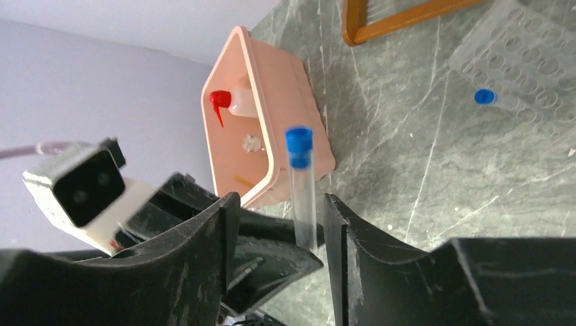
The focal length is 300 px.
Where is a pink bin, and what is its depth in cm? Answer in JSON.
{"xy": [255, 66], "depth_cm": 45.6}
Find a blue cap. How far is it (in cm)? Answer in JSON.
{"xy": [485, 96], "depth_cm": 24.5}
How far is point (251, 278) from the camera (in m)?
0.187
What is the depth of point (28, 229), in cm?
66.8
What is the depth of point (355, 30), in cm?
44.4
